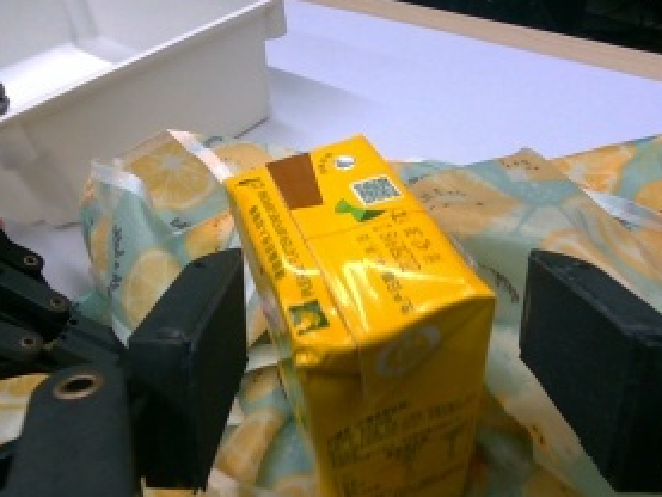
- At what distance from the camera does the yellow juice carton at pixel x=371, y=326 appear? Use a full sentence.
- The range from the camera to the yellow juice carton at pixel x=371, y=326 is 9.6 cm.
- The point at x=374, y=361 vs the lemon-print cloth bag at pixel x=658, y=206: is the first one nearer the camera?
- Yes
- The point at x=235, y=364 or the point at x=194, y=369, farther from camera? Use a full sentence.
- Depth comparison of the point at x=235, y=364 and the point at x=194, y=369: the farther is the point at x=235, y=364.
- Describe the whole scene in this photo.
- A yellow carton with printed text and a square code on top sits between two dark gripper jaws. Around and behind it is crumpled material with an orange-slice print on a pale green background. A white plastic bin stands on a light-coloured surface at the upper left.
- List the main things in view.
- A yellow carton, crumpled citrus-print material, a white bin, a pale tabletop and dark gripper jaws are in view.
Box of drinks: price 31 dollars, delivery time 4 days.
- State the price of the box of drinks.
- 31 dollars
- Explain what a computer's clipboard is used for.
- It temporarily holds copied or cut data so that it can be pasted elsewhere.
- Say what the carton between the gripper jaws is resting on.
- Crumpled citrus-print material
